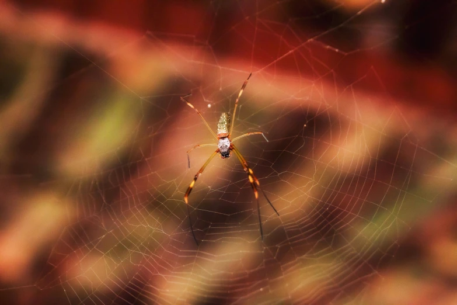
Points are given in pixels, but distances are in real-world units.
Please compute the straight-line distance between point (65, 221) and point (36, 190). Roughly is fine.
Just about 2 centimeters.

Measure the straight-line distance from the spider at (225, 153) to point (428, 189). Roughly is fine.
approx 10 centimeters

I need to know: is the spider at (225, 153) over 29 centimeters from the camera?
no

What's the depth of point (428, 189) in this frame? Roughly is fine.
Looks like 16 centimeters.

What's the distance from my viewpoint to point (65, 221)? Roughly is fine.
Approximately 18 centimeters.

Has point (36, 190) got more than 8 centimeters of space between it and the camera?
yes

